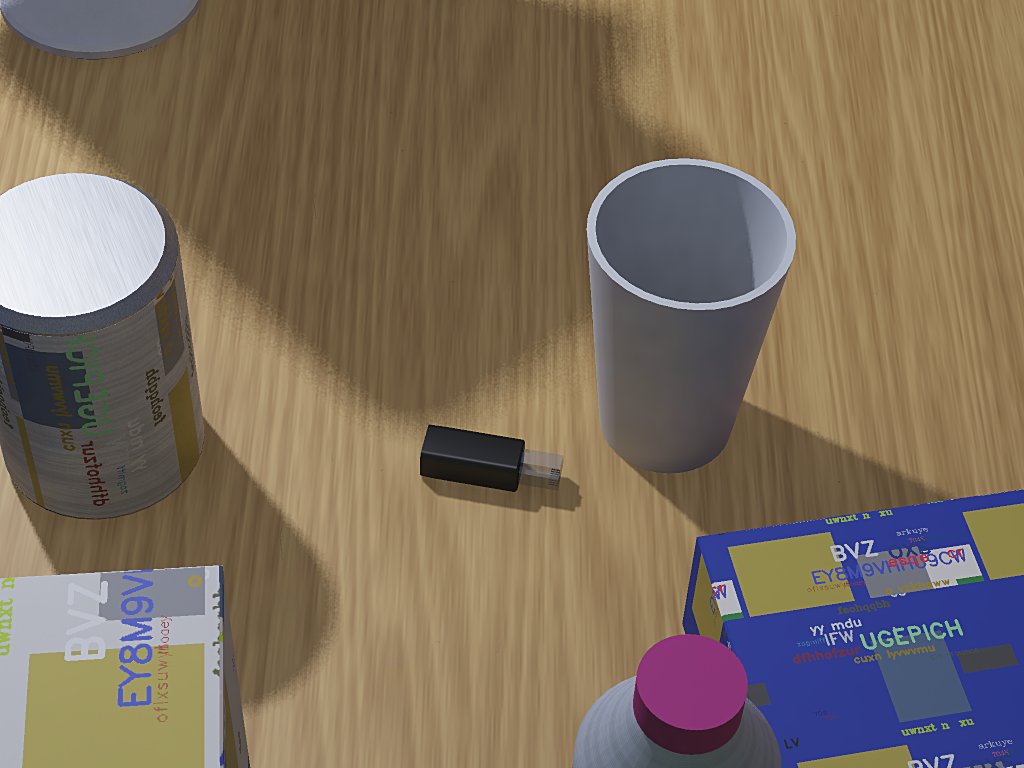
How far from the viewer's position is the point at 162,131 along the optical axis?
885 millimetres

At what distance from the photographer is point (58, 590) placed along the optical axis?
1.780ft

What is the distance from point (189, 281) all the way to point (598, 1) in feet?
0.804

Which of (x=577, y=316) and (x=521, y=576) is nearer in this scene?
(x=521, y=576)

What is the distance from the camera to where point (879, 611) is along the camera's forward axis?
0.674m

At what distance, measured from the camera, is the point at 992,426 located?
0.794 metres

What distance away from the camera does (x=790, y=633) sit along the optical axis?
66.7cm

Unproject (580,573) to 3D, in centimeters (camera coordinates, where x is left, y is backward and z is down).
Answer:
(-2.5, -74.5, 6.8)

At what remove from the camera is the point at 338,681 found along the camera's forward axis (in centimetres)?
71.4

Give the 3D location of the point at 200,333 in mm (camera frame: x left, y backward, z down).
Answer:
(122, -813, -20)

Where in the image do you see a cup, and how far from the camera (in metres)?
(670,346), 0.708 metres

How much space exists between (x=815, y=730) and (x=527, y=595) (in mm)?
133

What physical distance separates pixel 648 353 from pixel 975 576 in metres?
0.133

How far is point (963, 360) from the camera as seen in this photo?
0.815m

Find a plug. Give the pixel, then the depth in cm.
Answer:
[486, 460], 75.8 cm

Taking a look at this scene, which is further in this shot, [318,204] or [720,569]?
[318,204]

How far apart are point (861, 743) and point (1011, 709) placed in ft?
0.165

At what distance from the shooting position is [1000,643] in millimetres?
667

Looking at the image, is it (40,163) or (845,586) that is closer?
(845,586)
